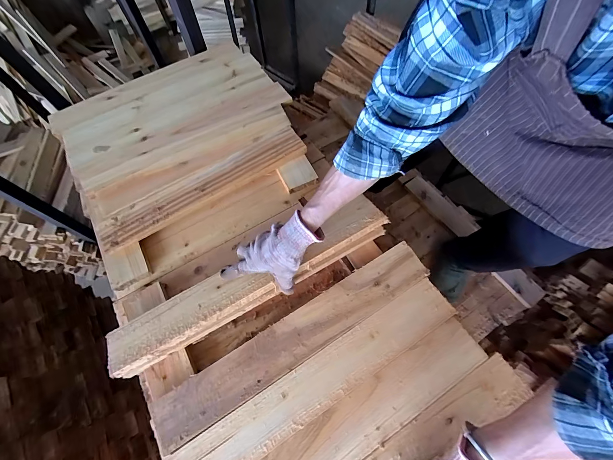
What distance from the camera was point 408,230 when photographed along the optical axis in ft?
3.366

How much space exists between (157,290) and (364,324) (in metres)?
0.378

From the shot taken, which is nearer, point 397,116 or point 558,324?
point 397,116

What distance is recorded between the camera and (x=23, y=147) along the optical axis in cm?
146.0

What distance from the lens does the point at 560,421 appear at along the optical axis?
10.56 inches

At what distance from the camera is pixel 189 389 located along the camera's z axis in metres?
0.441

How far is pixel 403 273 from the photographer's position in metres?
0.499

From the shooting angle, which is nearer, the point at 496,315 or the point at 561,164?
the point at 561,164

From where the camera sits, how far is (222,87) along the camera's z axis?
2.404 feet

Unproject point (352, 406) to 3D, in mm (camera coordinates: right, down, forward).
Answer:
(68, 257, 420)

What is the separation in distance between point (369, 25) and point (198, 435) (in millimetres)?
2719

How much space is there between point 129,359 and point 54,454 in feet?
1.591

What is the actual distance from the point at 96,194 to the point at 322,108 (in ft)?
6.492

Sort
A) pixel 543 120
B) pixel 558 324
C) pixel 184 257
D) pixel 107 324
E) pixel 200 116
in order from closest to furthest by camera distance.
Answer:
pixel 543 120 < pixel 184 257 < pixel 200 116 < pixel 558 324 < pixel 107 324

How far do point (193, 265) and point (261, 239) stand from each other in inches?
7.65

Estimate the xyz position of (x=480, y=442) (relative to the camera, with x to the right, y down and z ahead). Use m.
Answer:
(0.192, 0.235, 0.318)

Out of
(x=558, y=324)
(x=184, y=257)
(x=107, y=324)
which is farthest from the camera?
(x=107, y=324)

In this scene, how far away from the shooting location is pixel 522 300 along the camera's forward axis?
2.934 feet

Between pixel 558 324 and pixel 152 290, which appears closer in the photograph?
pixel 152 290

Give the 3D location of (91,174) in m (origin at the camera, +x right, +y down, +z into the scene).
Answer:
(-0.475, -0.123, 0.635)

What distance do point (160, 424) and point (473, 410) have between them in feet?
1.492

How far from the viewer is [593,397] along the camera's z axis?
9.78 inches

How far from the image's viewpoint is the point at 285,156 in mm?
631
